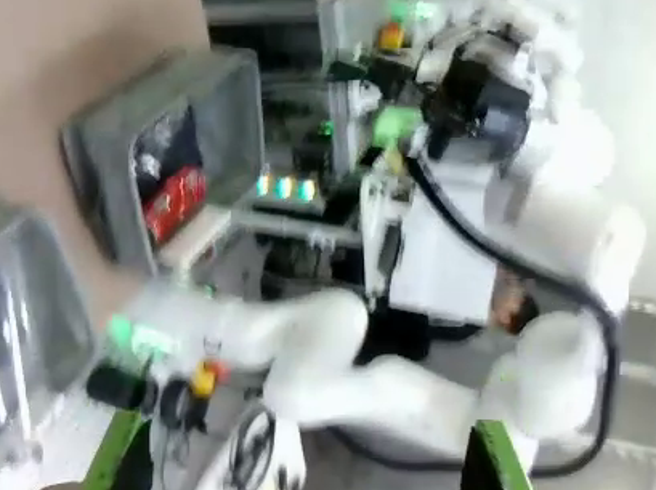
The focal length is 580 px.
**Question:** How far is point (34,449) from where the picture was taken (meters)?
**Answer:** Roughly 0.630 m from the viewpoint.

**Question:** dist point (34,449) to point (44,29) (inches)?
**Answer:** Best guess: 20.7 in.

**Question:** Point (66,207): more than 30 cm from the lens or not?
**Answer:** yes

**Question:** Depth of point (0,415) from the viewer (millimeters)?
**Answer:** 579 mm or so.

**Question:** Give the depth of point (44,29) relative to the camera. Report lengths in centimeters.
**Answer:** Somewhere near 61.8 cm.

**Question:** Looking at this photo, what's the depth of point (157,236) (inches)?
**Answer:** Around 31.0 in.

